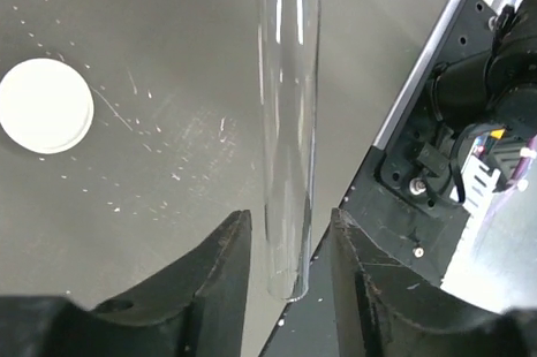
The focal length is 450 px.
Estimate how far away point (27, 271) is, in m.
0.257
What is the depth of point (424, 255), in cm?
36.7
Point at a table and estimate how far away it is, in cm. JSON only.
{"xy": [143, 2], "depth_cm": 29.2}
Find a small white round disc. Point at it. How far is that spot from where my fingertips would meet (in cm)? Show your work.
Where the fingertips would meet: pixel (288, 222), depth ≈ 14.9 cm
Small white round disc: pixel (44, 107), depth ≈ 25.1 cm
Ahead = object depth − fingertip depth = 25.1 − 14.9 = 10.2 cm
Right of the fingertips ≈ -13.7 cm
Down from the fingertips ≈ -5.1 cm
Distance = √(ahead² + right² + down²) = √(10.2² + (-13.7)² + (-5.1)²) = 17.8 cm
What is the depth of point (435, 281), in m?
0.369
